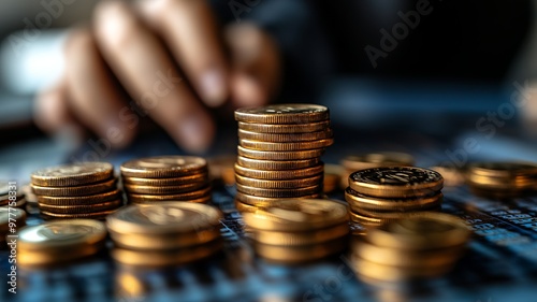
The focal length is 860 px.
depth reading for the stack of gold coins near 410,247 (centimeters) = 17.6
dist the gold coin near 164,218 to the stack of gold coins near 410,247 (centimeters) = 5.6
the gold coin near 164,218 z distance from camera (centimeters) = 19.4
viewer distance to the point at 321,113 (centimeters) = 21.9
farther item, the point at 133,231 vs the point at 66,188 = point at 66,188
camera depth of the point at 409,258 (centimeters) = 17.6
